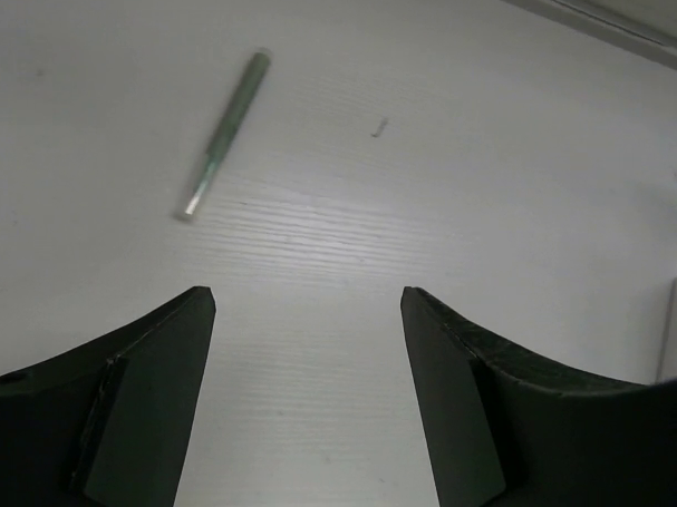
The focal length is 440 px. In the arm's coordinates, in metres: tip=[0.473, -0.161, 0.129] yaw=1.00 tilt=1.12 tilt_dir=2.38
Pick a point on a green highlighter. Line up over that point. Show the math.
Green highlighter: at (259, 64)
Going straight down, the gripper lands at: (245, 312)
Gap right in the picture ≈ 0.003 m
Gap up in the picture ≈ 0.152 m
Picture right, in the arm's axes = (cos(yaw), sin(yaw)) = (cos(1.00), sin(1.00)) = (0.540, 0.841)
Picture up, in the arm's axes = (-sin(yaw), cos(yaw)) = (-0.841, 0.540)
Move = gap right · picture right + gap up · picture up = 0.003 · (0.540, 0.841) + 0.152 · (-0.841, 0.540) = (-0.126, 0.085) m
Goal = tip + move = (0.473, -0.161) + (-0.126, 0.085) = (0.347, -0.076) m
Distance to move = √((-0.126)² + 0.085²) = 0.152 m
Lined up before moving (within 0.02 m)? 0.152 ≥ 0.02, so no
